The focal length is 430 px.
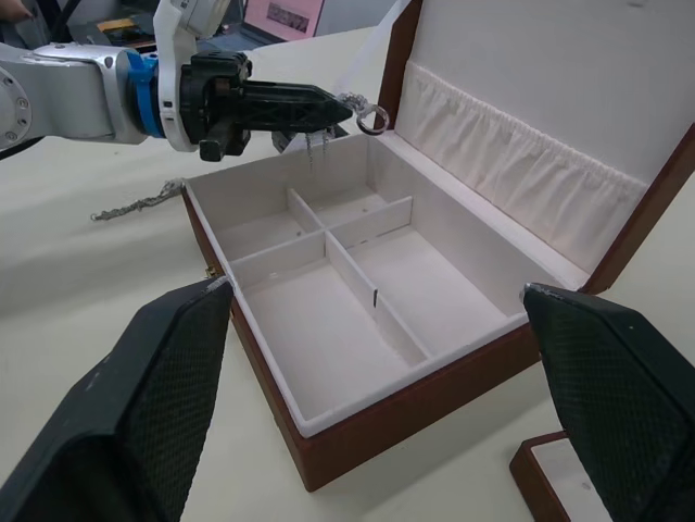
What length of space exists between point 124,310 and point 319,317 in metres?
0.142

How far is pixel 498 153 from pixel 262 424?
0.228m

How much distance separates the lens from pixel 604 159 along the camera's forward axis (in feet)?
0.753

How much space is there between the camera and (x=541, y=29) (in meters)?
0.249

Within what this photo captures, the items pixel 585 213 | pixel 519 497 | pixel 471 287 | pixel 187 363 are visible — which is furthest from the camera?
pixel 471 287

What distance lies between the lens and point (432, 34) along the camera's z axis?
325 mm

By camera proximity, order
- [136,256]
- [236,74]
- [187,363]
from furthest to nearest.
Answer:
[136,256], [236,74], [187,363]

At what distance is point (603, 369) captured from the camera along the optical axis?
0.074 metres

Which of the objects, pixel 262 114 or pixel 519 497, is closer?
pixel 519 497

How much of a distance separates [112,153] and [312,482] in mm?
420

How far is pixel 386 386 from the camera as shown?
193 mm

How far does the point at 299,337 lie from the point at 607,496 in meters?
0.215

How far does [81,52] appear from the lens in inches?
10.56

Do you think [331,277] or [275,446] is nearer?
[275,446]

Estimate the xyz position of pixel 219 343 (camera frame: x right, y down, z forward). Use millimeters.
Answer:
(-27, 18, 92)

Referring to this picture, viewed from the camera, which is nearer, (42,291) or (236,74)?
(236,74)

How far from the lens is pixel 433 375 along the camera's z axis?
0.201 metres

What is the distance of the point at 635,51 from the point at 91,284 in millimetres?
377

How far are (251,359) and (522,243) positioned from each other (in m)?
0.182

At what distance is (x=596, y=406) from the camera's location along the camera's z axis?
0.076 m

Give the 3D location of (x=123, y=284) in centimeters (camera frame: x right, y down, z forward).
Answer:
(-16.9, 2.0, 32.2)

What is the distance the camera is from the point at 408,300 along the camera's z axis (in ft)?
0.967

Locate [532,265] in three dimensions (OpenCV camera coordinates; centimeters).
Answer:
(11.2, 0.5, 25.1)
